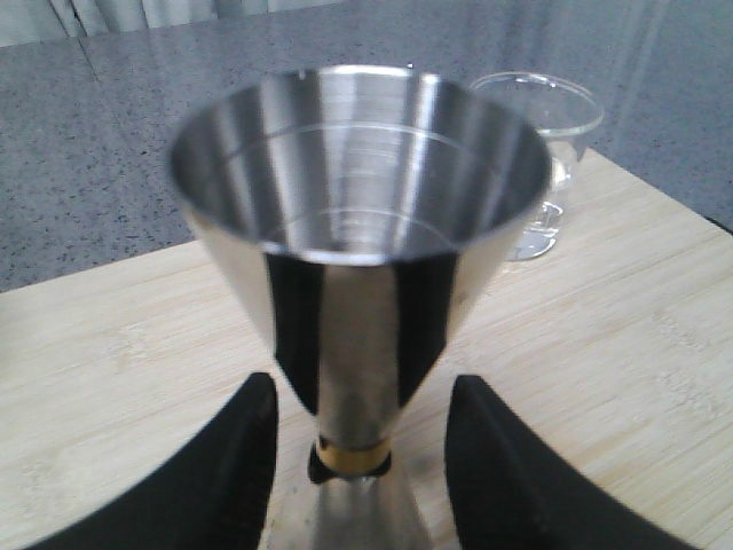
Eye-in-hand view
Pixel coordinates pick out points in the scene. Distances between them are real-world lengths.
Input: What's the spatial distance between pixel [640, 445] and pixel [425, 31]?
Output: approx. 0.414 m
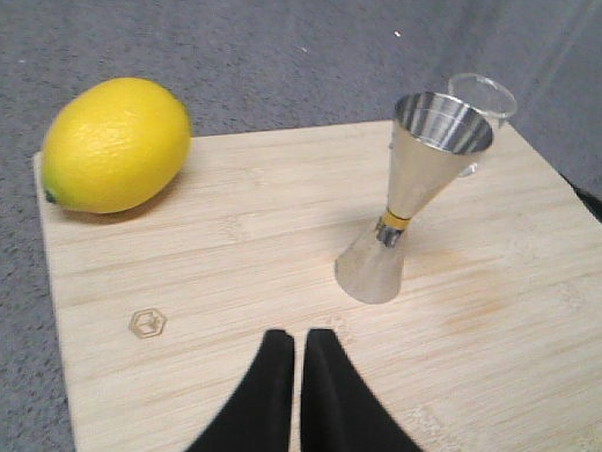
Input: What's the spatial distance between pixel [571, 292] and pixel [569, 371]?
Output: approx. 0.062 m
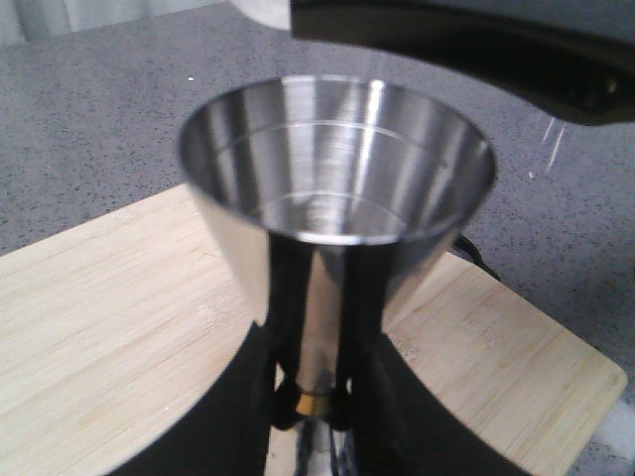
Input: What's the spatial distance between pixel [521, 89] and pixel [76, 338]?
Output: approx. 0.236 m
